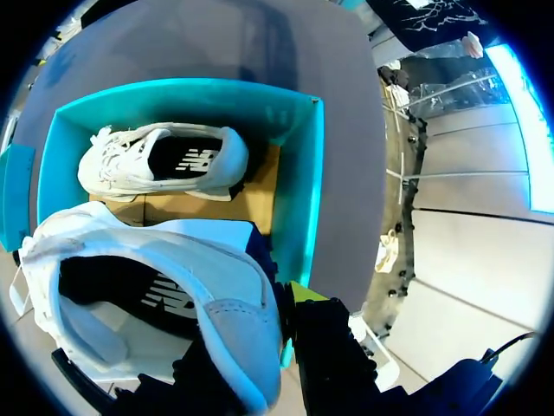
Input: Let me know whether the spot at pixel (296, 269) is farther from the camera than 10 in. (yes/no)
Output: no
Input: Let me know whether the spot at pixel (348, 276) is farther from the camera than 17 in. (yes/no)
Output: no
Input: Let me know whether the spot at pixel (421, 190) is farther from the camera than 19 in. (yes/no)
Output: yes
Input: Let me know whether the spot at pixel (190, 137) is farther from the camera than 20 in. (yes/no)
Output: no
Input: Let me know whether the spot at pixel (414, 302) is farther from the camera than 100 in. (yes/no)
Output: no
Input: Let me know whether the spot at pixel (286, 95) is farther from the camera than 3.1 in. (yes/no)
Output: yes
